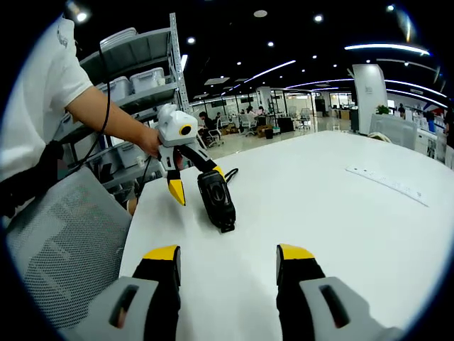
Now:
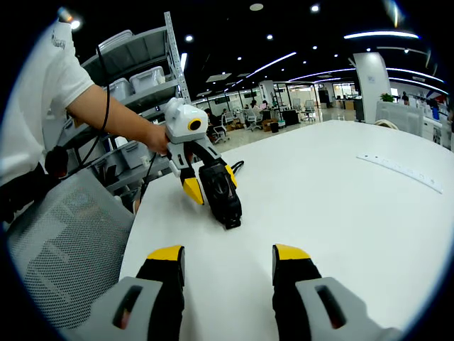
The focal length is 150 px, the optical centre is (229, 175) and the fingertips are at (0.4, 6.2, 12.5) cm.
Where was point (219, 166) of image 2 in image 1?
[217, 175]
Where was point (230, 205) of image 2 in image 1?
[226, 211]
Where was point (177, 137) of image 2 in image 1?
[169, 141]
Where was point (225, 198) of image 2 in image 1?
[222, 204]
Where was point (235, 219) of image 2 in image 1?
[230, 223]
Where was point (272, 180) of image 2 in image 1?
[264, 188]
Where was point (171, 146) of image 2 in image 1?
[162, 149]
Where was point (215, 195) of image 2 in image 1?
[212, 202]
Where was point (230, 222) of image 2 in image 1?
[225, 226]
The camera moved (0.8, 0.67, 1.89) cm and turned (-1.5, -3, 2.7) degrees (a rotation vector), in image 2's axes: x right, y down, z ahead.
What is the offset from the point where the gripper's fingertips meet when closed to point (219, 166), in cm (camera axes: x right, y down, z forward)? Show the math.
Same point in image 1: (217, 175)
Lens distortion: small
With the camera's turn undone = (217, 175) rotated by (1.5, 3, -2.7) degrees = (225, 171)
Shift in x = 225 - 219 = 6 px, too small to triangulate
Depth by eye ≈ 23.3 cm
Right of the camera = (x - centre x) * depth / focal length = (219 - 229) * 23.3 / 150 = -1.6 cm
Down from the camera = (y - centre y) * depth / focal length = (166 - 175) * 23.3 / 150 = -1.4 cm
From the fingertips = (right, down, depth) - fingertips = (-1.6, -1.4, 23.3) - (0.4, 6.2, 12.5) = (-2.0, -7.6, 10.8) cm
If I closed now, would that point be between the fingertips? no
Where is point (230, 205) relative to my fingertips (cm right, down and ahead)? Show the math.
Same point in image 1: (226, 211)
Lens distortion: small
With the camera's turn undone = (226, 211) rotated by (1.5, 3, -2.7) degrees = (235, 207)
Shift in x = 235 - 230 = 5 px, too small to triangulate
Depth by eye ≈ 21.2 cm
Right of the camera ≈ 0.3 cm
Down from the camera ≈ 4.3 cm
From the fingertips = (right, down, depth) - fingertips = (0.3, 4.3, 21.2) - (0.4, 6.2, 12.5) = (-0.1, -1.9, 8.7) cm
If I closed now, would that point be between the fingertips? no
